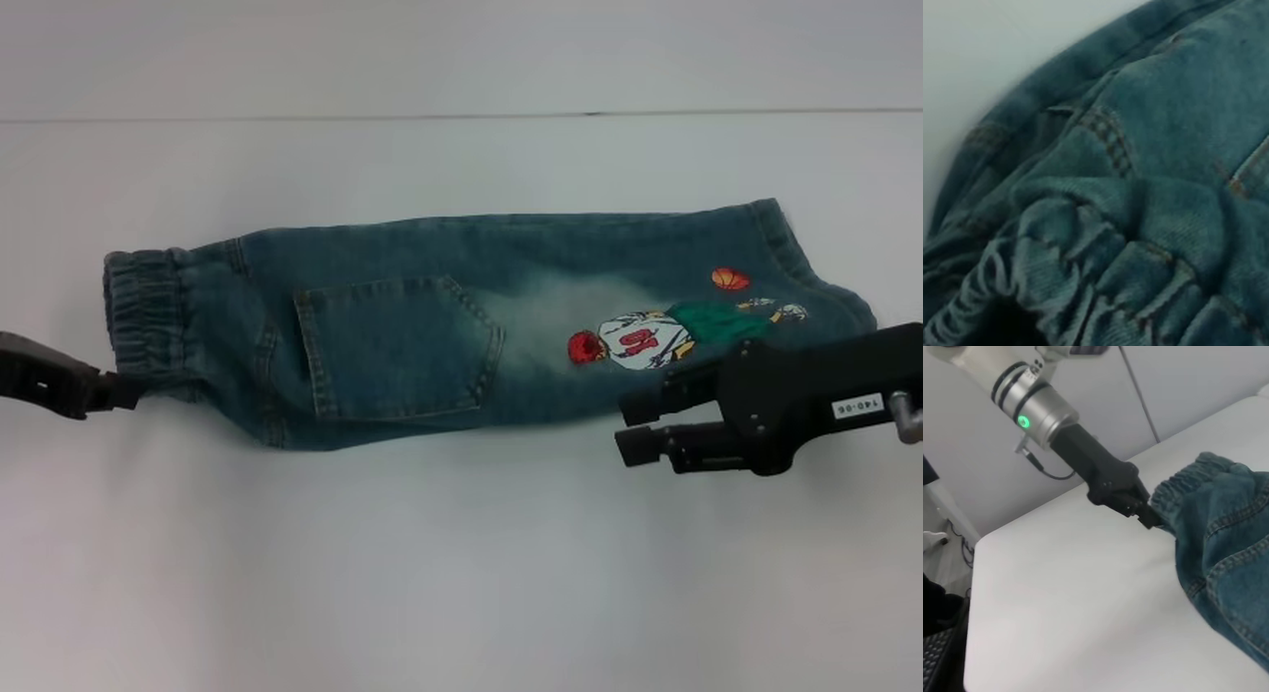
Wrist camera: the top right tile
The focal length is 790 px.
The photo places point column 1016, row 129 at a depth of 28.5 cm.
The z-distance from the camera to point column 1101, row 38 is 33.1 cm.
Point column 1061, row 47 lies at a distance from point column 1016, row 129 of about 6.5 cm.
